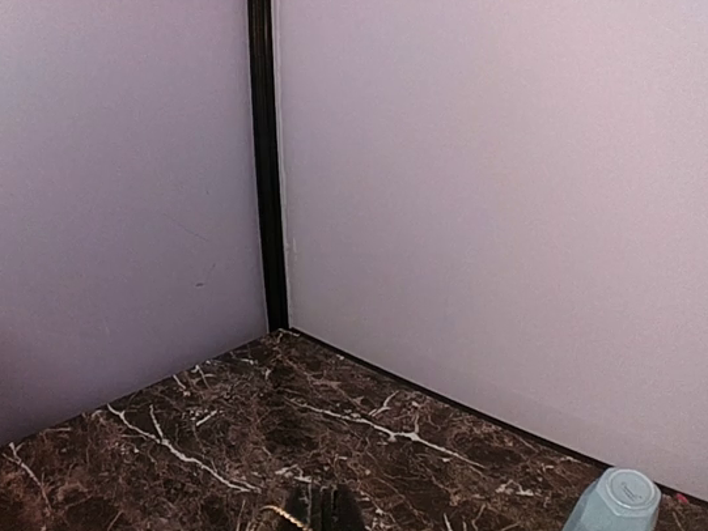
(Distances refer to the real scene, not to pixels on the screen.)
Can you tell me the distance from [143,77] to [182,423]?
1.638ft

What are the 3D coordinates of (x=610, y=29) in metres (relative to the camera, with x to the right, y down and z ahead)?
(0.270, -0.244, 0.371)

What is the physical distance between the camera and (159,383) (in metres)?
0.630

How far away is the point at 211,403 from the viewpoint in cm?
59.1

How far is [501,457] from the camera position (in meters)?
0.492

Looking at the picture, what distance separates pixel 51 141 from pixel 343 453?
0.558m

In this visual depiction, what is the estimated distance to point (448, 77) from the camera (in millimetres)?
516

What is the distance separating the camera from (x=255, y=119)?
28.99 inches

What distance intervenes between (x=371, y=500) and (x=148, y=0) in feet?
2.401

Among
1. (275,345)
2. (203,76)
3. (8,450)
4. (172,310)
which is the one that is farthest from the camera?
(275,345)

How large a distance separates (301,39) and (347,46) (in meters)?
0.100

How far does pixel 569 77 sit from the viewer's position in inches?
16.45

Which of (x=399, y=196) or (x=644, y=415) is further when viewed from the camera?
(x=399, y=196)

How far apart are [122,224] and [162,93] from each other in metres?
0.208

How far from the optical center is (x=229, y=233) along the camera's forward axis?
0.755 m

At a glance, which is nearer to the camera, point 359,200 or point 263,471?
point 263,471

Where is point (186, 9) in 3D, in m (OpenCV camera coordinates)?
(-0.255, -0.405, 0.591)

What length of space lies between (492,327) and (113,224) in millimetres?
551

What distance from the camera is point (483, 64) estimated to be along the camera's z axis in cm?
48.0

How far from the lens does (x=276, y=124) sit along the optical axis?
2.447 ft

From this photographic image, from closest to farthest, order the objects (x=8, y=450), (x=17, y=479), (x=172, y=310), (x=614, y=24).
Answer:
(x=614, y=24) < (x=17, y=479) < (x=8, y=450) < (x=172, y=310)

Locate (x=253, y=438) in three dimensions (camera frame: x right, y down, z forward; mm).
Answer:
(-125, 219, 528)
